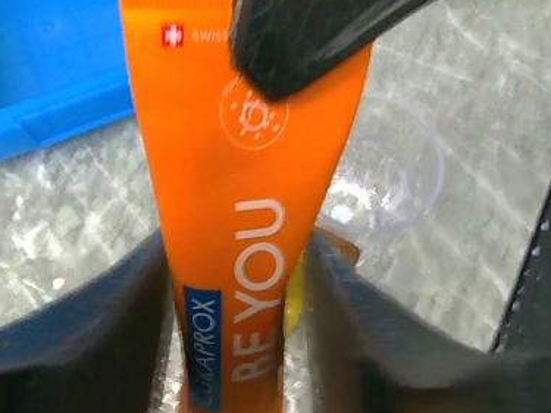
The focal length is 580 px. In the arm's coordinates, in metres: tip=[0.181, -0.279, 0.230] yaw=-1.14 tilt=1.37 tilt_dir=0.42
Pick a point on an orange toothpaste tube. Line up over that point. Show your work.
Orange toothpaste tube: pixel (241, 165)
Going straight down, the gripper lands at: (241, 244)
Offset right in the image: about 0.001 m
Offset up in the image: about -0.006 m, ignoring height (the point only appears above the landing spot because of the viewpoint)
Image right, in the arm's axes = (cos(yaw), sin(yaw)) = (cos(-1.14), sin(-1.14)) = (0.418, -0.909)
Image up, in the arm's axes = (-sin(yaw), cos(yaw)) = (0.909, 0.418)
Move = offset right * image right + offset up * image up = 0.001 * (0.418, -0.909) + (-0.006) * (0.909, 0.418) = (-0.005, -0.003) m
New position = tip + move = (0.181, -0.279) + (-0.005, -0.003) = (0.176, -0.282) m
Distance to move = sqrt((-0.005)^2 + (-0.003)^2) = 0.006 m
Lined up before moving (within 0.02 m)? 0.006 < 0.02, so yes
